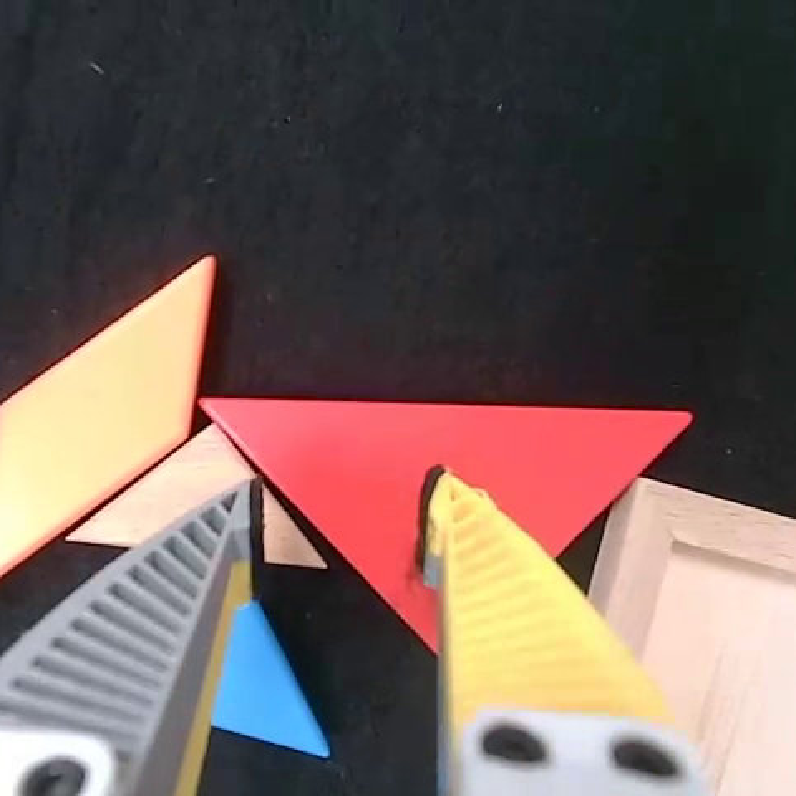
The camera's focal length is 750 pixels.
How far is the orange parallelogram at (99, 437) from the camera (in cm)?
13.6
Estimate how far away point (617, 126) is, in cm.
15.2
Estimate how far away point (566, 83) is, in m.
0.152
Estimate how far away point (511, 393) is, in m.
0.151
